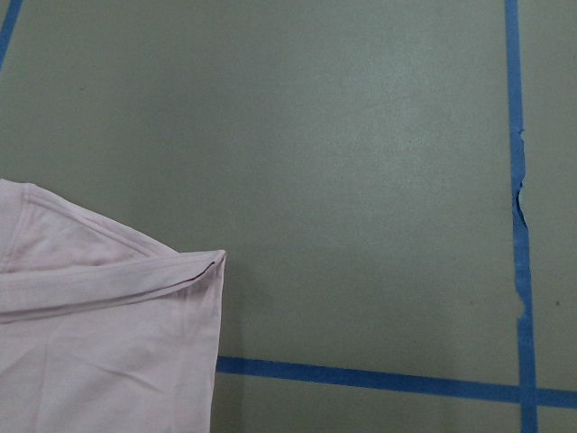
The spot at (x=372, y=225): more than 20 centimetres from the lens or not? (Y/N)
Y
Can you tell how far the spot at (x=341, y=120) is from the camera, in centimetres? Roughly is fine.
approximately 31 centimetres
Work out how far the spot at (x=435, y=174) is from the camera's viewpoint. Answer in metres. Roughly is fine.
approximately 0.29 metres
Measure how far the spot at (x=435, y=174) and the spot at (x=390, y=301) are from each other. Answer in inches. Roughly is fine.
approximately 4 inches
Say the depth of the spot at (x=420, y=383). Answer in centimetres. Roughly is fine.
approximately 26 centimetres
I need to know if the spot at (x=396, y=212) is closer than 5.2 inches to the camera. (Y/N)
N
